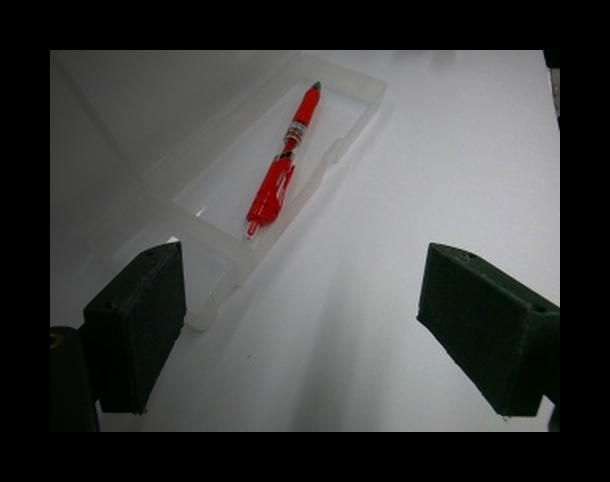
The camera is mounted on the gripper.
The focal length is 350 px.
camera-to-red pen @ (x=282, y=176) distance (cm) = 21
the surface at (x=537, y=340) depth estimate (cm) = 7
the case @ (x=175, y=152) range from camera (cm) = 22
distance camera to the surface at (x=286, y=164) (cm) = 22
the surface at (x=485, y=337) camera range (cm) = 8
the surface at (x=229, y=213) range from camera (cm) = 20
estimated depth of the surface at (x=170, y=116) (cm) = 20
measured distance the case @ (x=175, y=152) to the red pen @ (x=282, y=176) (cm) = 8
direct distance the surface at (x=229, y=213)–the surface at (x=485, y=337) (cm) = 15
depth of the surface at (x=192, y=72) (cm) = 20
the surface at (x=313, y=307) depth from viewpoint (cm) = 18
